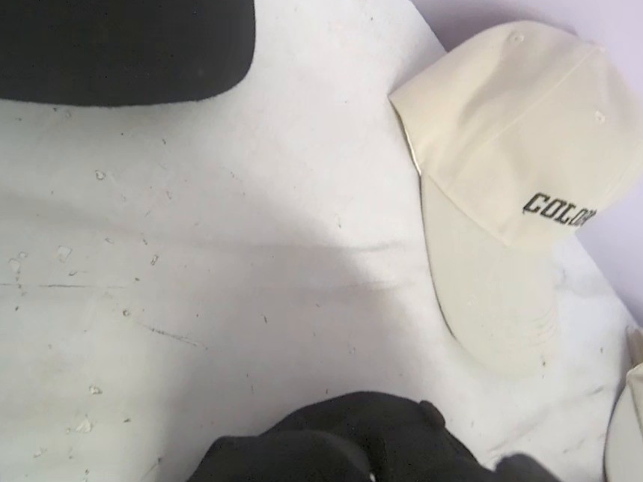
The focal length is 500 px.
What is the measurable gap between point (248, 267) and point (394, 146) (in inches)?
5.47

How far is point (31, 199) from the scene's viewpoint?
0.16 metres

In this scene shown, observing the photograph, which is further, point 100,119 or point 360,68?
point 360,68

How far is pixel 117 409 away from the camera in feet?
0.57

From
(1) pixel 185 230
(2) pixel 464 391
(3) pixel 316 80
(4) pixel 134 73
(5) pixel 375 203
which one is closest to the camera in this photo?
(4) pixel 134 73

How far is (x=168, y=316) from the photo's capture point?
0.19m

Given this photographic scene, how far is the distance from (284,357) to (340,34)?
0.577ft

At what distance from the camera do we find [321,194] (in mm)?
265

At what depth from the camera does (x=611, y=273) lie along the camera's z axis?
599 mm

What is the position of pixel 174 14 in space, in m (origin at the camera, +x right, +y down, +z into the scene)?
(-0.057, -0.082, 0.183)

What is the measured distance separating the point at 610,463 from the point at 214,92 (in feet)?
1.58

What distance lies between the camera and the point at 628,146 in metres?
0.34

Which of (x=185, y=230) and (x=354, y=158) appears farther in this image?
(x=354, y=158)

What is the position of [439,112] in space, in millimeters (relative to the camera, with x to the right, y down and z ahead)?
(70, -76, 321)

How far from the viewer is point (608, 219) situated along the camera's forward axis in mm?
528

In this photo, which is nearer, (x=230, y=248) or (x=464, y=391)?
(x=230, y=248)

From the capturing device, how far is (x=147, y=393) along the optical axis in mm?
183

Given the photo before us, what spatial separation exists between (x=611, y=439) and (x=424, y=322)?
11.70 inches

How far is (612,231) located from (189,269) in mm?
476

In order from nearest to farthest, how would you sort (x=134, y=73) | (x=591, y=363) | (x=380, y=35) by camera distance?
(x=134, y=73)
(x=380, y=35)
(x=591, y=363)

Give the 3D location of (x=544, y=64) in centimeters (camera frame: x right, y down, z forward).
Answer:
(13.4, -10.3, 32.5)

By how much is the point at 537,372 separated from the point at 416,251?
0.12 metres

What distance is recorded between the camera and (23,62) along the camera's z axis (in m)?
0.14
